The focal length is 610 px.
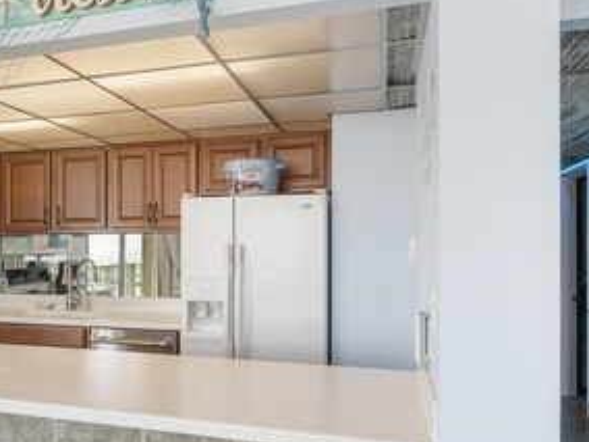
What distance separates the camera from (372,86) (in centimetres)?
300

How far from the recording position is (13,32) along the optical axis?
1.90m

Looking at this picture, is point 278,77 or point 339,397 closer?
point 339,397

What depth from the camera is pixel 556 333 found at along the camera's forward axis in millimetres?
1357

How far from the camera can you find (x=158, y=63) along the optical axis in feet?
7.98

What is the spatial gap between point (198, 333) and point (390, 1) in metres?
2.29

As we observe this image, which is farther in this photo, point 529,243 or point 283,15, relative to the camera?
point 283,15

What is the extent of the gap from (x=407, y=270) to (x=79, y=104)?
1.98 meters

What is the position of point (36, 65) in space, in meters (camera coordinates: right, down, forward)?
(-1.05, -0.63, 2.34)

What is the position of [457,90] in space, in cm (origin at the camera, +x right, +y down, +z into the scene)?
(33, -28, 139)

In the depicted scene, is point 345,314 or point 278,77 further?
point 345,314

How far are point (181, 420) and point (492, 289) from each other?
0.79 m

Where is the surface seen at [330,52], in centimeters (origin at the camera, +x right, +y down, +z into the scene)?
(12, -65, 245)

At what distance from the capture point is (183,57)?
238 cm

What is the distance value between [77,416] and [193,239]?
2017 millimetres

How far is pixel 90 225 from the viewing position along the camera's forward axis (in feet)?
13.6

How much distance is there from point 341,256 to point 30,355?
6.11ft

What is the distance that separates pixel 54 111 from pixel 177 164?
1.06m

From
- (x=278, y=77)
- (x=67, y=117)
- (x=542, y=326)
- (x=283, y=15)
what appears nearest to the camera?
(x=542, y=326)

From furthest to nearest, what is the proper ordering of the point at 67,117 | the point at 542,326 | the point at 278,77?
the point at 67,117 → the point at 278,77 → the point at 542,326

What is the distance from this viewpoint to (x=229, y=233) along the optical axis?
3.50 meters

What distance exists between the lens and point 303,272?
135 inches

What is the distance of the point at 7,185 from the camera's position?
426 cm
